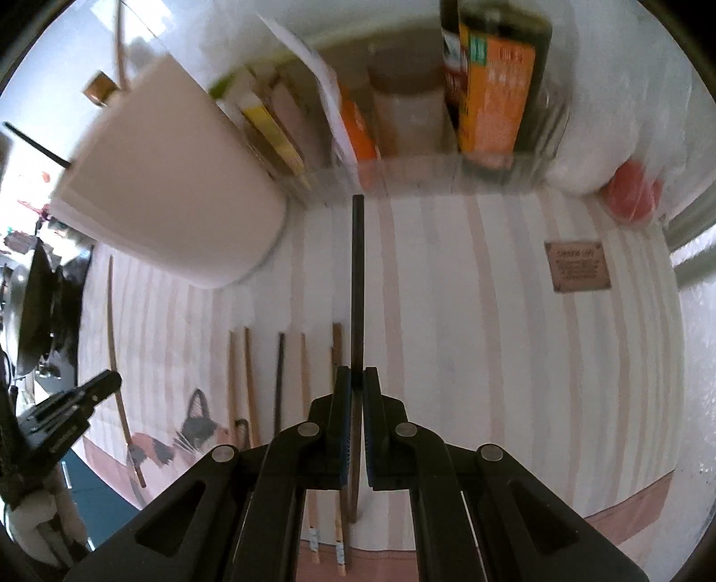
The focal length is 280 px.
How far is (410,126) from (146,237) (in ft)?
0.69

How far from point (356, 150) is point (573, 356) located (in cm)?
24.9

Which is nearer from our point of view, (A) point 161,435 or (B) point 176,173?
(B) point 176,173

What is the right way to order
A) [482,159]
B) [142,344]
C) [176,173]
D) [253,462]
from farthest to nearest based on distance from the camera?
[142,344], [482,159], [176,173], [253,462]

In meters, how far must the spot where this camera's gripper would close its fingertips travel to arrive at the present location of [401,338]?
0.10

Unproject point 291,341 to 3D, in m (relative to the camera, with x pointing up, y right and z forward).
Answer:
(-0.031, -0.059, 0.240)

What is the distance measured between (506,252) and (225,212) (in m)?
0.24

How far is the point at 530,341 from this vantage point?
0.644 ft

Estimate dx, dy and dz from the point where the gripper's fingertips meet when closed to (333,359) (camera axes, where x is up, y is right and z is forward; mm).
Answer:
(-8, -21, 100)

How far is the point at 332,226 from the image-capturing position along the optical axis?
0.25m

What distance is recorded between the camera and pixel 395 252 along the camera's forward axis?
0.23 meters

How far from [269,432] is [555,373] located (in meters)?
0.26

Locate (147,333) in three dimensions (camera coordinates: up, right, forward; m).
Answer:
(-0.036, -0.276, 0.287)

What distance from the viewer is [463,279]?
0.714 feet

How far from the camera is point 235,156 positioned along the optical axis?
0.18m

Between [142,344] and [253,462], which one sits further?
[142,344]

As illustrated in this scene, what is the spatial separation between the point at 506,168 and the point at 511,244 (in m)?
0.07

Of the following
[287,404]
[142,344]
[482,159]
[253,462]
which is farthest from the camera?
[142,344]

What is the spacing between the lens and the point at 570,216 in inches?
7.95

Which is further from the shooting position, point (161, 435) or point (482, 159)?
point (161, 435)

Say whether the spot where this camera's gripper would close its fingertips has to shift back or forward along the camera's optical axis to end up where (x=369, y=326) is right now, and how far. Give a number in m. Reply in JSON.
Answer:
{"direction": "forward", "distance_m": 0.099}

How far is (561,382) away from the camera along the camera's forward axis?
0.600 ft

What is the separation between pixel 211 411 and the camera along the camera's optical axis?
9.61 inches

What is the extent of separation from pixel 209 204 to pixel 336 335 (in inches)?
5.83

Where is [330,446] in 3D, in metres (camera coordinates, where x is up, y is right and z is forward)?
(-0.039, -0.008, 0.071)

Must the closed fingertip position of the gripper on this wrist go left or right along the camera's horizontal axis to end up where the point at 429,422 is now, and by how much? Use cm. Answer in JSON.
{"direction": "right", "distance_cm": 5.7}

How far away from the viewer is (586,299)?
0.19m
